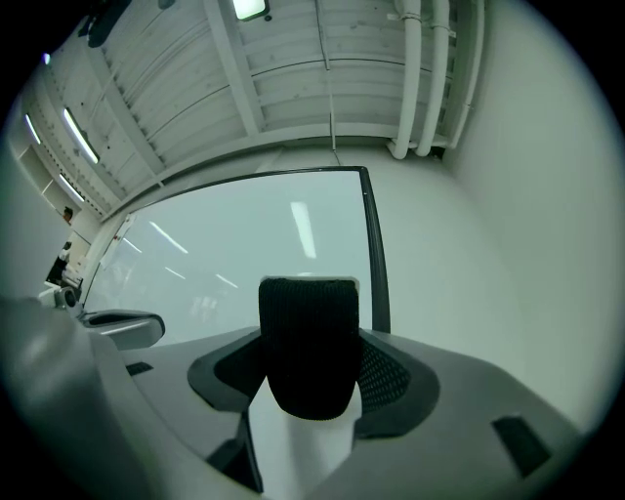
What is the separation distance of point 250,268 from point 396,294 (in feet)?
1.66

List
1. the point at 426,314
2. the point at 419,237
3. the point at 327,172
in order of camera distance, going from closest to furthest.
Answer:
the point at 327,172, the point at 426,314, the point at 419,237

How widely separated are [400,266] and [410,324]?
227 mm

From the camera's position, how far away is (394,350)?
0.202ft

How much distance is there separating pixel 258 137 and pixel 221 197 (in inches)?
45.61

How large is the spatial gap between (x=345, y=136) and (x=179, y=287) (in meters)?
1.45

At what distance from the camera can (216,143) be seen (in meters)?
1.18

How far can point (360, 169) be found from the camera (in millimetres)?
306

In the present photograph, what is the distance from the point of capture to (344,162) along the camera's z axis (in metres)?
0.99

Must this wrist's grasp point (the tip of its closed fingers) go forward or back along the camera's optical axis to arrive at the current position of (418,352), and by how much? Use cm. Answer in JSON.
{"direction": "back", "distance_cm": 5.2}

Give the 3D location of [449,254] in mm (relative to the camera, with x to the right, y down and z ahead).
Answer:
(620, 7, 535)

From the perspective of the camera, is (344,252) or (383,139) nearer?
(344,252)

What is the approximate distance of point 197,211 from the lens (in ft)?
1.02

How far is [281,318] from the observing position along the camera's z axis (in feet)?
0.27

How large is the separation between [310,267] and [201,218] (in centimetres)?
29.1

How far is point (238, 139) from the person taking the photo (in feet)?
3.50

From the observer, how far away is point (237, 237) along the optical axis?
0.789ft

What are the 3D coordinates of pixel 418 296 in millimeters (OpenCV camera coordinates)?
(389, 163, 472)

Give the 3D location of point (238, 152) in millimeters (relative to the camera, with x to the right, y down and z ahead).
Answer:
(-809, -1077, 1312)

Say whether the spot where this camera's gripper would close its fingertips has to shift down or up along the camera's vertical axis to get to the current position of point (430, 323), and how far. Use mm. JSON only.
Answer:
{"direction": "down", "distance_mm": 199}

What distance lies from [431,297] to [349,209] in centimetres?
50.2

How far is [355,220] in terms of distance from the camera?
0.23 metres

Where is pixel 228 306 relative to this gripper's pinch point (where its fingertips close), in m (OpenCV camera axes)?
(-0.109, 0.019, 0.070)

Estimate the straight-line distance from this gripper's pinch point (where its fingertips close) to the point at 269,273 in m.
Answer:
0.11

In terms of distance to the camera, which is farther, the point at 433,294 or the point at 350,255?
the point at 433,294

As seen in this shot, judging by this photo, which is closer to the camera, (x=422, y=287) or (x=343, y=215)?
(x=343, y=215)

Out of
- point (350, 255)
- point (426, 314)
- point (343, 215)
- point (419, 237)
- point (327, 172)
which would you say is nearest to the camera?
point (350, 255)
